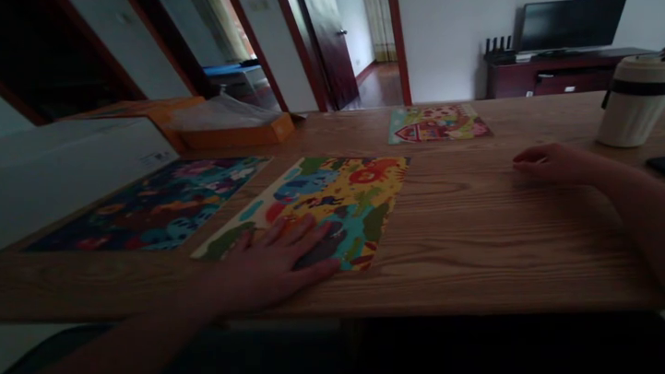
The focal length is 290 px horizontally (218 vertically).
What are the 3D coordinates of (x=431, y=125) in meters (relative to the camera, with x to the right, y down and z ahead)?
(0.239, -0.201, 0.672)

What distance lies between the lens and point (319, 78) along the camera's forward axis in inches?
110.74

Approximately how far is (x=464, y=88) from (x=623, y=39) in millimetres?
1369

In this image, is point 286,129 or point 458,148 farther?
point 286,129

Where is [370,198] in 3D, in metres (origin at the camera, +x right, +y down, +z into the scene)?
(0.059, 0.024, 0.454)

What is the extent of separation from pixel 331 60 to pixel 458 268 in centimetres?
321.9

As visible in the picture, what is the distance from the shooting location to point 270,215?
47.2cm

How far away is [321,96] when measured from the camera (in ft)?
9.954

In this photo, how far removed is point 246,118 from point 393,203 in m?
0.439

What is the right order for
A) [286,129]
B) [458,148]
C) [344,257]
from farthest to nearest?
[286,129] > [458,148] > [344,257]

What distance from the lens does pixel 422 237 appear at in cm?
35.1

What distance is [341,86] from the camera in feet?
10.768

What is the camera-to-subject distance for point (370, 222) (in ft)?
1.320

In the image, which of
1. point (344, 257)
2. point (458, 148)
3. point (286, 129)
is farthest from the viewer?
point (286, 129)

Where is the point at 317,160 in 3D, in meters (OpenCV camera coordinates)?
(-0.027, -0.071, 0.612)

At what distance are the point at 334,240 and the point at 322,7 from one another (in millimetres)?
3220

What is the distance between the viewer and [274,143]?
0.762m

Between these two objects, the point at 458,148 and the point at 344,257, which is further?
the point at 458,148

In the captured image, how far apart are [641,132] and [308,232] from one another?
0.581 meters

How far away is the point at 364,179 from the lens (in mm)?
508

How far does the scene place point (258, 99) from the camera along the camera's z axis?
5385 millimetres

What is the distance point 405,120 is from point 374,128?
0.089 meters
